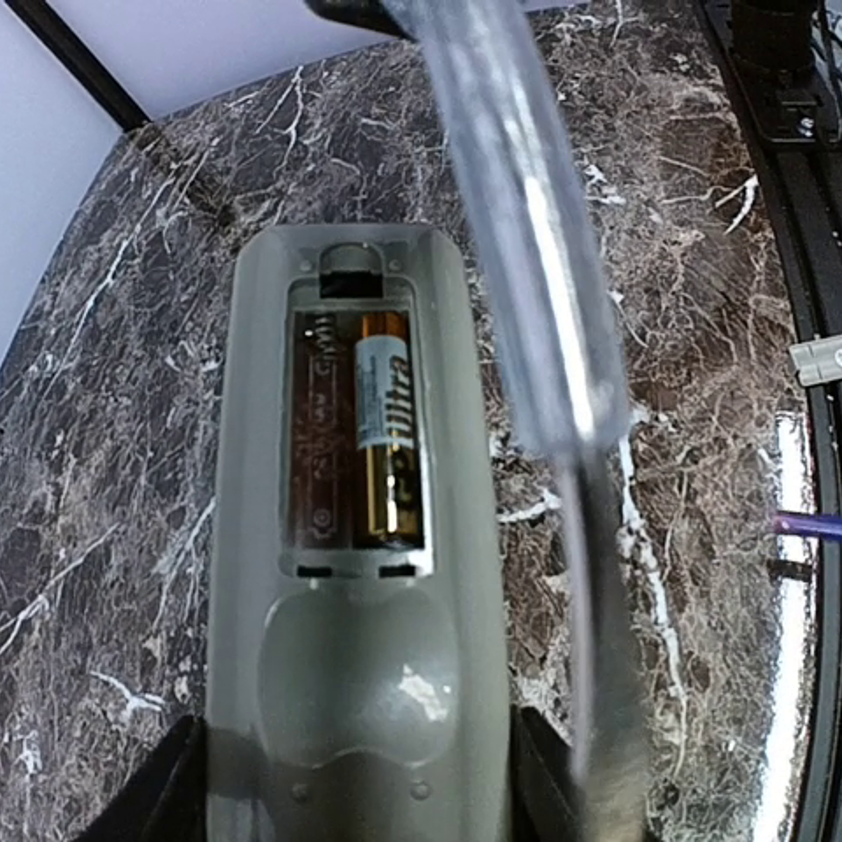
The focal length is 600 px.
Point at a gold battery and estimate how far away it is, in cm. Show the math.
Pixel: (390, 518)
Opposite edges: (356, 429), (416, 429)
Size in the image = 416 − 356 = 60 px
Actual size ≈ 1.0 cm
Depth = focal length × actual size / size in the image = 600 × 1.0 / 60 = 10.0 cm
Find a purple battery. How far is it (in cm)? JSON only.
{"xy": [830, 527], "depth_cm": 20.2}
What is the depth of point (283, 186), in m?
0.490
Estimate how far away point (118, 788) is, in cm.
31.1
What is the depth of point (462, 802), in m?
0.075
